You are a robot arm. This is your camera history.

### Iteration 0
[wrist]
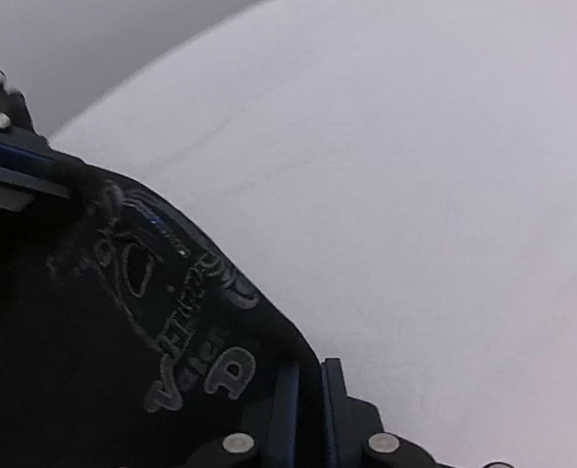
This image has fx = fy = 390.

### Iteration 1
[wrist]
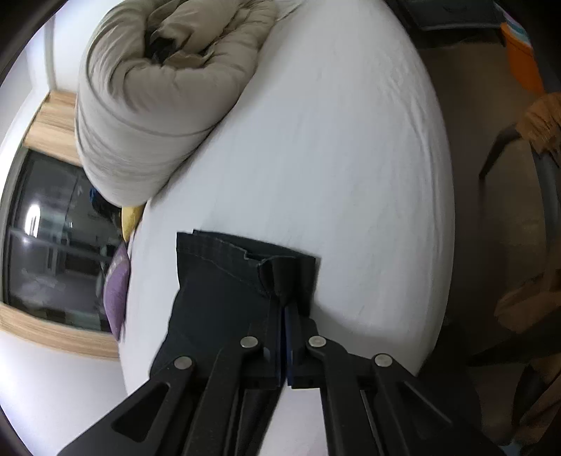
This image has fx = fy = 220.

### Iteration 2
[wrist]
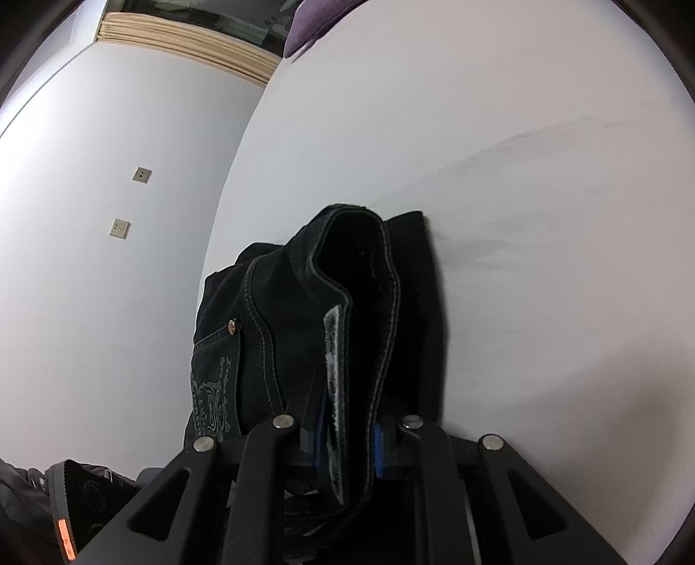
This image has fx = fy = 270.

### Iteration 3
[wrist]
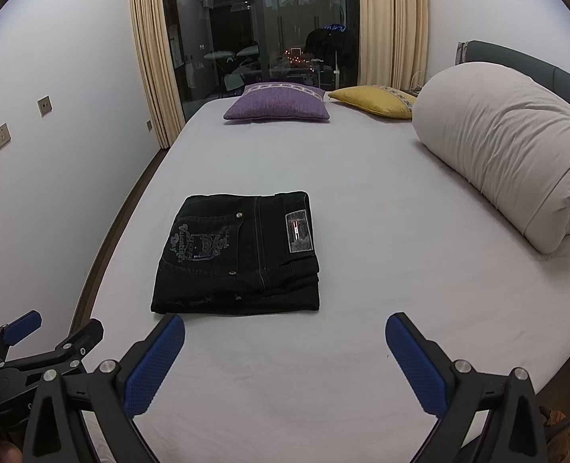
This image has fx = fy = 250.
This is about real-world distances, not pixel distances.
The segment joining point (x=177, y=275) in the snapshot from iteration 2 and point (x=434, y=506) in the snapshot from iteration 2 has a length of 48.7 inches.
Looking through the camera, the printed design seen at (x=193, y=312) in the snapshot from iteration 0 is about 5.1 inches away.
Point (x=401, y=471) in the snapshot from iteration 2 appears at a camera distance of 2.7 inches.
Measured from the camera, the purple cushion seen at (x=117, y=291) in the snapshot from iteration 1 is 29.4 inches away.
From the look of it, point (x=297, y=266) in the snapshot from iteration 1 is 4.9 inches from the camera.
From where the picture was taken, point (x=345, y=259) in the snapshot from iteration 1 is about 4.5 inches away.
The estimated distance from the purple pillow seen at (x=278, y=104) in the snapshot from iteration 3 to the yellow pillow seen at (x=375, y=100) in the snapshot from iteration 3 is 18.7 inches.
